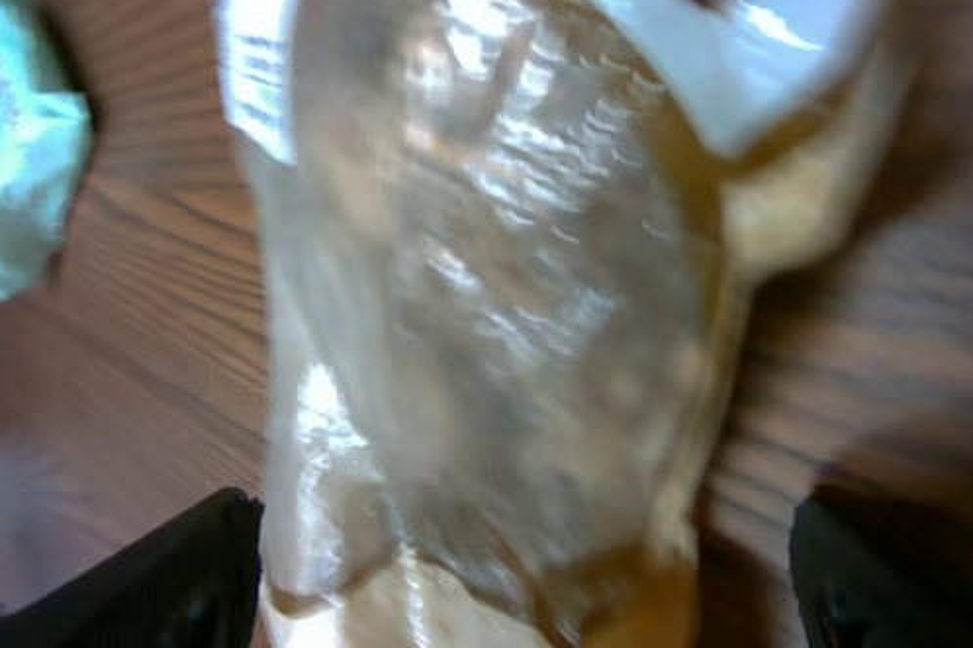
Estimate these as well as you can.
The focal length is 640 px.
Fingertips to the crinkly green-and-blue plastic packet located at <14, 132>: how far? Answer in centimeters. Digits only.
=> 26.3
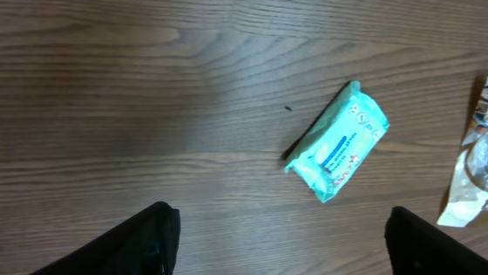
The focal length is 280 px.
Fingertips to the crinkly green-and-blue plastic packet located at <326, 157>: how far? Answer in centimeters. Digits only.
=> 22.0
